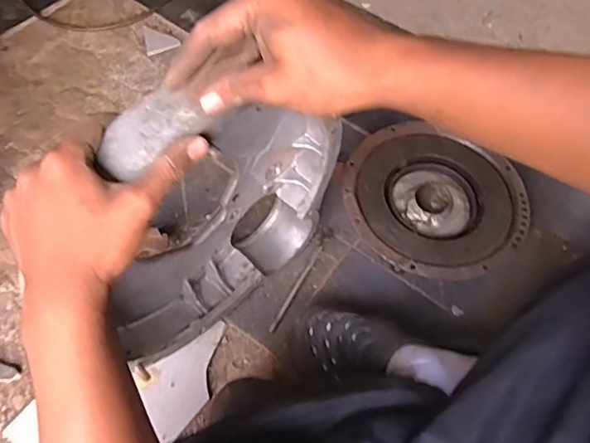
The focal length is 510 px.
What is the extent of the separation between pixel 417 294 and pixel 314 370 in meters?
0.198

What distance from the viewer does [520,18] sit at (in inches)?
43.63

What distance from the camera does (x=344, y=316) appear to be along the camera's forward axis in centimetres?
61.6

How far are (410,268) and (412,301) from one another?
6.6 cm

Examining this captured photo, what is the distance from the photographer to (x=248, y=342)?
2.232 feet

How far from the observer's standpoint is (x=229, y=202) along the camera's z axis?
0.609 metres

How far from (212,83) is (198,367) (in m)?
0.425

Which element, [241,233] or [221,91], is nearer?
[221,91]

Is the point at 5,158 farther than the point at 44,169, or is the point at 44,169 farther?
the point at 5,158

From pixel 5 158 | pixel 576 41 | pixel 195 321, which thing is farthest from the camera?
pixel 576 41

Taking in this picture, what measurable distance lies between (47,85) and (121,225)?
72.6cm

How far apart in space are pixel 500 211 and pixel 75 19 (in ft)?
2.820

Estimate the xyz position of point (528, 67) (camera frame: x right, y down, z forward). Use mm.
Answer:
(128, -84, 279)

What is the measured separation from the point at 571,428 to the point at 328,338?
1.151ft

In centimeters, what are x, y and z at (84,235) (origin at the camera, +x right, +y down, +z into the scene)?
(-13.0, 0.8, 31.7)

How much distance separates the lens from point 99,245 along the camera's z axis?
12.49 inches

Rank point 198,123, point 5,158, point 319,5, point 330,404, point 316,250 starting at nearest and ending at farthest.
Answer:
point 319,5
point 198,123
point 330,404
point 316,250
point 5,158

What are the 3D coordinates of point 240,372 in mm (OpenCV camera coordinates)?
(-70, 195, 662)

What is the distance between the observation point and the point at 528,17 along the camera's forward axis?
3.651 ft

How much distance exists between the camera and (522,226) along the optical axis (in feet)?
2.380

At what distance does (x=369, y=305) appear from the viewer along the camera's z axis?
2.358ft

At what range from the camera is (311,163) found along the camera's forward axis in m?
0.639

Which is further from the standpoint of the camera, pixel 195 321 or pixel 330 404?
pixel 195 321
